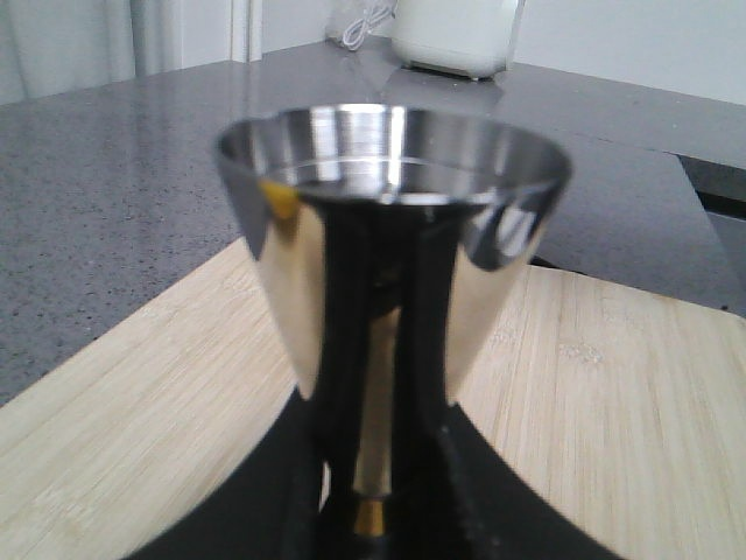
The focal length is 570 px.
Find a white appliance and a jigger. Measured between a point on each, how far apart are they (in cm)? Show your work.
White appliance: pixel (464, 37), depth ≈ 93.8 cm
Jigger: pixel (392, 221), depth ≈ 5.7 cm
Difference across the image ≈ 38.0 cm
Depth difference = 93.8 − 5.7 = 88.1 cm
Distance = √(difference across the image² + depth difference²) = √(38.0² + 88.1²) = 95.9 cm
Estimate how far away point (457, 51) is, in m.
0.947
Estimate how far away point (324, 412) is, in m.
0.078
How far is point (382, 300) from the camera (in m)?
0.063
